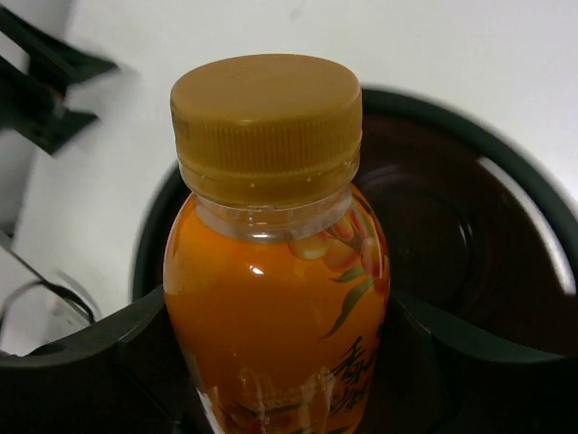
(1) Check whether the spot at x=530, y=146 lies at a greater depth than the spot at x=166, y=115.
[A] Yes
[B] No
Solution: B
(2) Depth check: which is nearer the camera, the spot at x=17, y=38 or the spot at x=470, y=409?
[A] the spot at x=470, y=409
[B] the spot at x=17, y=38
Solution: A
(3) For this image, is the spot at x=188, y=225 less than 20 centimetres away from the camera?
[A] No
[B] Yes
Solution: B
(4) Find the depth of the spot at x=52, y=171.
[A] 133.2 centimetres
[B] 60.5 centimetres
[C] 644.3 centimetres
[D] 292.9 centimetres
Solution: B
(5) Say the depth of the spot at x=505, y=25.
[A] 33.9 centimetres
[B] 17.8 centimetres
Solution: A
(6) Tell me the distance between the spot at x=17, y=38 and the spot at x=530, y=146.
[A] 49.9 centimetres
[B] 157.7 centimetres
[C] 88.7 centimetres
Solution: A
